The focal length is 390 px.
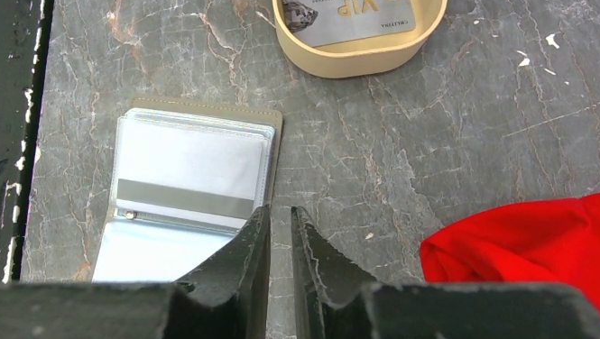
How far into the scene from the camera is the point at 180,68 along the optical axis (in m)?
0.264

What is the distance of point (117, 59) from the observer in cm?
26.5

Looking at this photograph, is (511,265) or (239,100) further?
(239,100)

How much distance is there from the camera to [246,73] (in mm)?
264

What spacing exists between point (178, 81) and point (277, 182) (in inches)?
3.84

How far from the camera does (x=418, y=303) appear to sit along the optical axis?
3.3 centimetres

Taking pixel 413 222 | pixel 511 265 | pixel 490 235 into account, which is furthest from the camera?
pixel 413 222

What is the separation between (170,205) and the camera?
0.779 ft

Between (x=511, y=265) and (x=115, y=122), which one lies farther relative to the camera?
(x=115, y=122)

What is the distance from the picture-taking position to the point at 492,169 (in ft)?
0.842

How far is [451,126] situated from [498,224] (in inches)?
2.78

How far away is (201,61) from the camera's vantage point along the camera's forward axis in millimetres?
265

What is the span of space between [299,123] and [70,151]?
15.4 cm

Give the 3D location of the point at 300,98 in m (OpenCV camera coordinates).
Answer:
(0.000, -0.047, 0.262)

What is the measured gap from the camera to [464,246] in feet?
0.709

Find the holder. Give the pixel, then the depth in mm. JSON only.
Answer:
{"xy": [183, 196], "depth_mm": 238}

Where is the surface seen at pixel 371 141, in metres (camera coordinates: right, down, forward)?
(0.046, -0.019, 0.258)

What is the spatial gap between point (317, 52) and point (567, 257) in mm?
165
